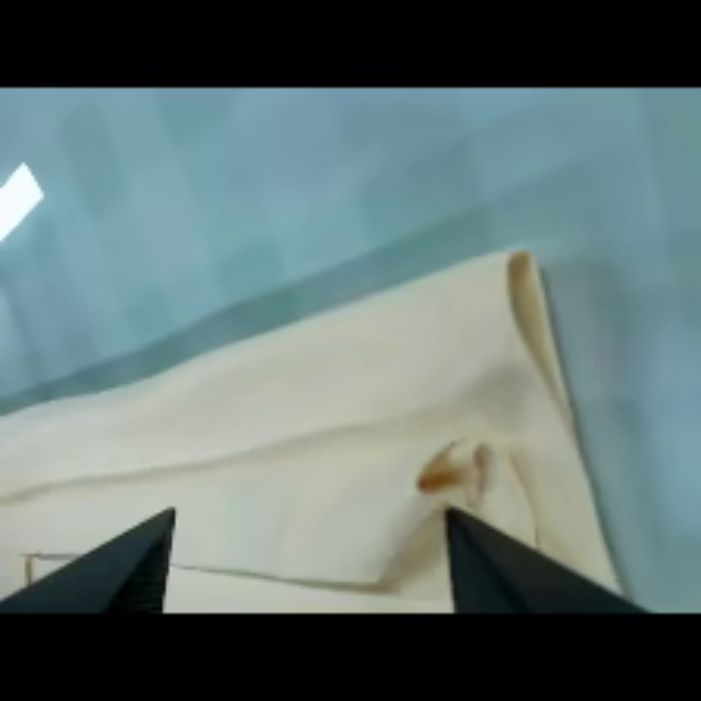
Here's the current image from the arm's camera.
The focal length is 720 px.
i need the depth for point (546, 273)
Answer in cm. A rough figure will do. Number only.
18
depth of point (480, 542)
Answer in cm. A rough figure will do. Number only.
17
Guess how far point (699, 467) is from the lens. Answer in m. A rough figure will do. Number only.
0.17
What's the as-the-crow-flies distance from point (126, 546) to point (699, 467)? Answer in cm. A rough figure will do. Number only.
13
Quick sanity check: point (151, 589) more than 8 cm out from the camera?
yes
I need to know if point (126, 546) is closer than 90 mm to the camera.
no
